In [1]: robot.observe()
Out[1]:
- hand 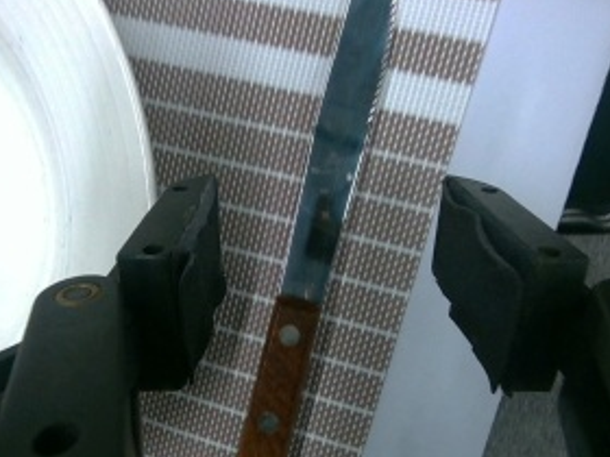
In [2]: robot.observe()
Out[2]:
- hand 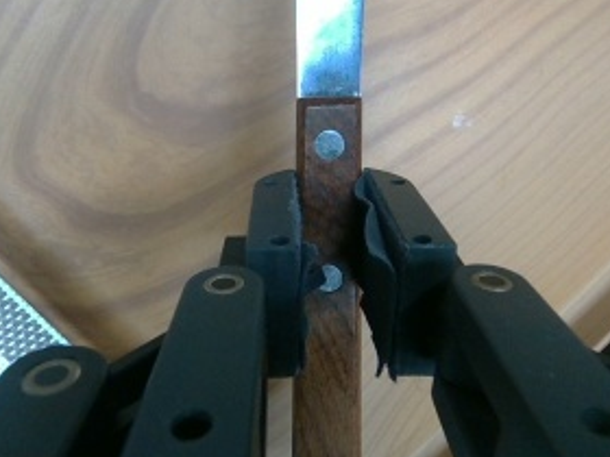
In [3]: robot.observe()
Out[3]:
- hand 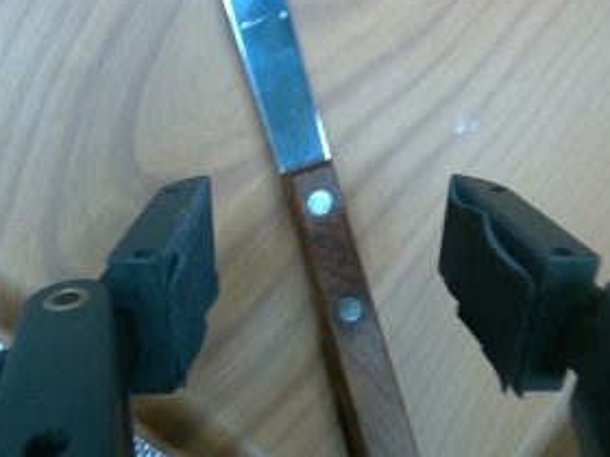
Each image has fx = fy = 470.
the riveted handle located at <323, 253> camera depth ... 4.6 inches
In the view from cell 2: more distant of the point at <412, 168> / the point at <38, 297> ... the point at <412, 168>
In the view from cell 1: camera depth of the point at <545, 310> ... 2.9 inches
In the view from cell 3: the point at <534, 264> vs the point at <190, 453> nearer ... the point at <534, 264>
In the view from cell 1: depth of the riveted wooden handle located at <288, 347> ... 5.4 inches
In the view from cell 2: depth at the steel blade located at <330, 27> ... 3.7 inches
